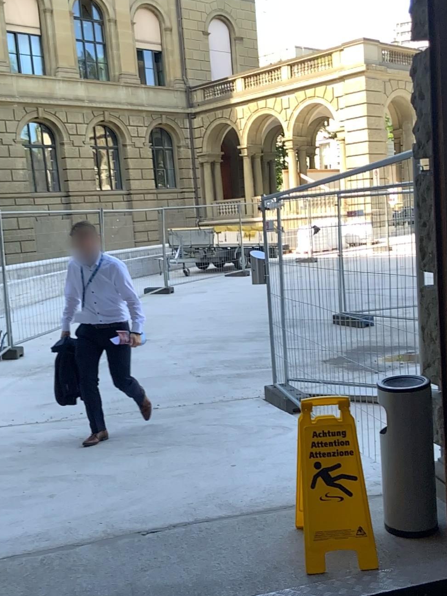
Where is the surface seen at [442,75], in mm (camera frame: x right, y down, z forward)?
(697, -707, 2312)

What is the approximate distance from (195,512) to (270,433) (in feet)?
5.17

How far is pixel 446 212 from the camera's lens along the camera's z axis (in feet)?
7.85

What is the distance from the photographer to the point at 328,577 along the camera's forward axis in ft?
8.81

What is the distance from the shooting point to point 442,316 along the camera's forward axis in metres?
2.46

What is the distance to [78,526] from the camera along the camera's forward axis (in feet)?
11.2

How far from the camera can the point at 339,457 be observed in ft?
9.40

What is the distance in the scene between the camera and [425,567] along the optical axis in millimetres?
2726

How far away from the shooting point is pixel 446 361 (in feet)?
8.15

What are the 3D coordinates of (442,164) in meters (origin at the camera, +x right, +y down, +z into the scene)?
(0.72, -0.44, 2.40)

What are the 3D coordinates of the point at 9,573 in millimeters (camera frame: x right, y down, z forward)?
(-855, 1104, 2945)

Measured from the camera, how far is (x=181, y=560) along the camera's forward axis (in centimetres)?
292

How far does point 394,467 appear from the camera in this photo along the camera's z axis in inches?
117
